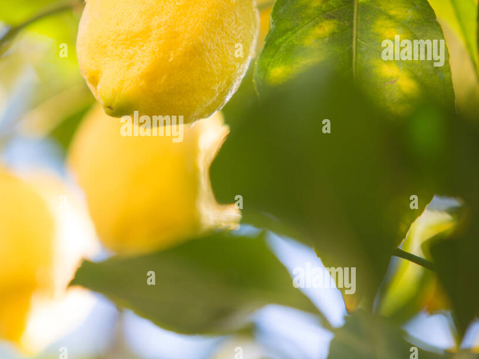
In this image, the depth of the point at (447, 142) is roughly 33 cm.
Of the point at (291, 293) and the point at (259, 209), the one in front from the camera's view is the point at (259, 209).
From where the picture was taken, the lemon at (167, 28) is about 36 cm away.
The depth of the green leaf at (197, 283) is 41 cm.
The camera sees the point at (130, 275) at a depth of 40 cm.
